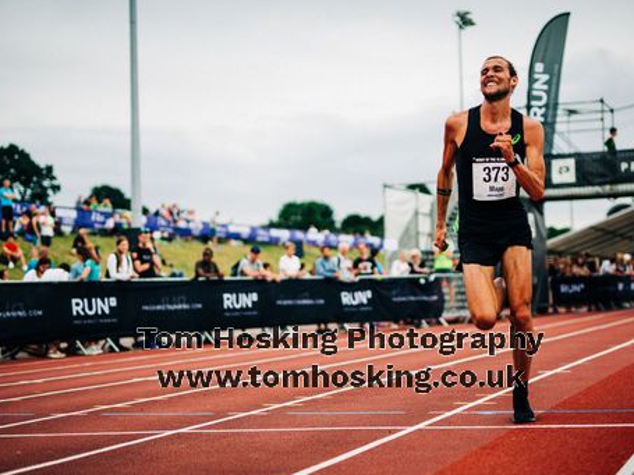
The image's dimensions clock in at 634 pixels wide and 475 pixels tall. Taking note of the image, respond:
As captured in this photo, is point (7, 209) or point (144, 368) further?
point (7, 209)

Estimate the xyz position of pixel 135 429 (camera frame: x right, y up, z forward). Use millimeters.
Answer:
(-1437, -1526, 6601)

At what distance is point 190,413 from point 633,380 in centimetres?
449

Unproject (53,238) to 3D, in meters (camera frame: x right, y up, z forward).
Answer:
(-11.25, -0.06, 35.82)

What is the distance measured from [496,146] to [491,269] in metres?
1.06

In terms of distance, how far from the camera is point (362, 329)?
19659mm

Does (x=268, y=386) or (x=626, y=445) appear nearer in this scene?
(x=626, y=445)

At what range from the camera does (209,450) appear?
5.58m

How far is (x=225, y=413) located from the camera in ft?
24.1

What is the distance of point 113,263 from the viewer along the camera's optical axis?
1583cm

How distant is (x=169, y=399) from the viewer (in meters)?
8.52

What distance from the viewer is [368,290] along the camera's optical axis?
19.9 metres

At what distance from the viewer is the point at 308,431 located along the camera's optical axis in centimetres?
621

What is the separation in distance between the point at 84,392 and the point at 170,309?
696 centimetres

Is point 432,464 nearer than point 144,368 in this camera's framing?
Yes

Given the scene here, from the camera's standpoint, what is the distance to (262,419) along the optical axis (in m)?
6.84

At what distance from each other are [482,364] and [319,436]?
5.48 metres

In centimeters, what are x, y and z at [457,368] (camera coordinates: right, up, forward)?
(180, -167, 1052)

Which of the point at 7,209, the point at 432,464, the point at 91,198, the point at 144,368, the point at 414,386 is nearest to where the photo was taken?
the point at 432,464

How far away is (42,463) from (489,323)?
10.3 ft

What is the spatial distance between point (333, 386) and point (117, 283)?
764cm

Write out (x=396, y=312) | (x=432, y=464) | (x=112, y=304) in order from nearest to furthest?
(x=432, y=464)
(x=112, y=304)
(x=396, y=312)

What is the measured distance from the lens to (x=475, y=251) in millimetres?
6065
